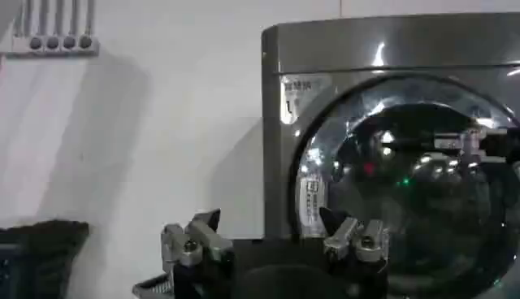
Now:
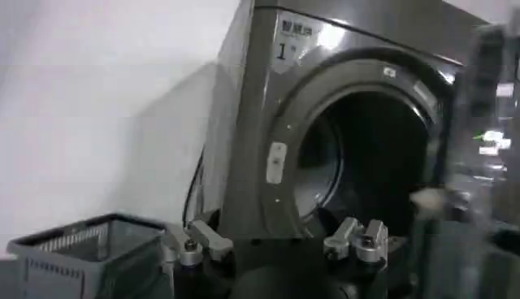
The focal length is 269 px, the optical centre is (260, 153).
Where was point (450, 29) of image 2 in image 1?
[457, 38]
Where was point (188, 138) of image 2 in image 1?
[254, 183]
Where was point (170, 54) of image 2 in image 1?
[229, 117]
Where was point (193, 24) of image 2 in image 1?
[243, 89]
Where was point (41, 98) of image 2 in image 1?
[146, 172]
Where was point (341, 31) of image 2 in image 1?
[339, 75]
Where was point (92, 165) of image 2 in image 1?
[183, 217]
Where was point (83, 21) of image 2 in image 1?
[166, 110]
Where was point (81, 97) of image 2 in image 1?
[171, 166]
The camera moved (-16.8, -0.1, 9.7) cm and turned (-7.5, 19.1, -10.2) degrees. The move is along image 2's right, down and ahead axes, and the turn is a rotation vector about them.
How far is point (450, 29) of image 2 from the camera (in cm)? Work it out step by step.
In image 1: (457, 38)
Lens distortion: small
With the camera's turn undone = (457, 38) rotated by (7.5, -19.1, 10.2) degrees = (366, 44)
Parallax in x = 366 − 450 = -84 px
Pixels from centre = 366 − 260 = 106 px
Depth = (focal length × move right − pixels from centre × move ahead) / parallax = (269 × (-16.8) − 106 × 9.7) / (-84) = (-4519.2 − 1028.2) / (-84) = -5547.4 / (-84) = 66.0 cm
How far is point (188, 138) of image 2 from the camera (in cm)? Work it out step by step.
In image 1: (254, 183)
Lens distortion: small
With the camera's turn undone = (254, 183) rotated by (7.5, -19.1, 10.2) degrees = (158, 138)
Parallax in x = 158 − 188 = -30 px
Pixels from centre = 158 − 260 = -102 px
Depth = (focal length × move right − pixels from centre × move ahead) / parallax = (269 × (-16.8) − (-102) × 9.7) / (-30) = (-4519.2 − (-989.4)) / (-30) = -3529.8 / (-30) = 117.7 cm
